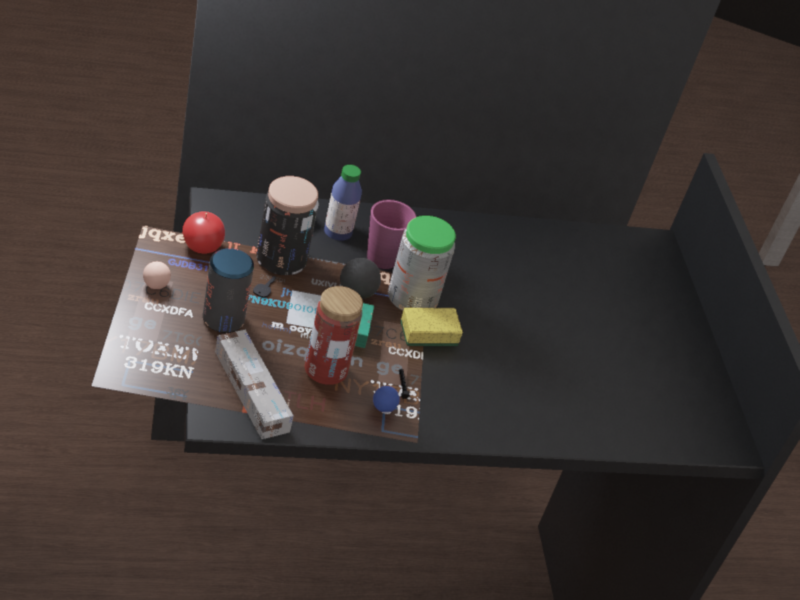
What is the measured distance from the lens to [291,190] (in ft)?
6.733

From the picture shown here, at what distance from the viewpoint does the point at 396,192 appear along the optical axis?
8.460ft

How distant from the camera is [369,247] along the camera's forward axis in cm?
217.5

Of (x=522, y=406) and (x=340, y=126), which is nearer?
(x=522, y=406)

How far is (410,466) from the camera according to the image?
3115 mm

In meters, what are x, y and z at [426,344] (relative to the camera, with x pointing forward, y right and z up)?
(2.069, 0.042, -0.071)

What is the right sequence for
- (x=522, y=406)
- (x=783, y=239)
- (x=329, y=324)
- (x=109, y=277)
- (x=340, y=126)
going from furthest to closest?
(x=783, y=239) → (x=109, y=277) → (x=340, y=126) → (x=522, y=406) → (x=329, y=324)

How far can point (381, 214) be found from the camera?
7.139ft

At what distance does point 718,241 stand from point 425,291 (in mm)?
538

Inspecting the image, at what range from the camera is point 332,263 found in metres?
2.171

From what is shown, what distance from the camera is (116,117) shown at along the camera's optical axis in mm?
3868

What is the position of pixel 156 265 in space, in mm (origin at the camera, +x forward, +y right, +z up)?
(2021, -377, 53)

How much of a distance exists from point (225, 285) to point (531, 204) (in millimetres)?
894

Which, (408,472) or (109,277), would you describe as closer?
(408,472)

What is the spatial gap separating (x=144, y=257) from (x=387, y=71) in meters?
0.594

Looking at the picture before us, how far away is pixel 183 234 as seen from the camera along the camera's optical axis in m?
2.102

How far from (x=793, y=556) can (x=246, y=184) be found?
163.0 cm
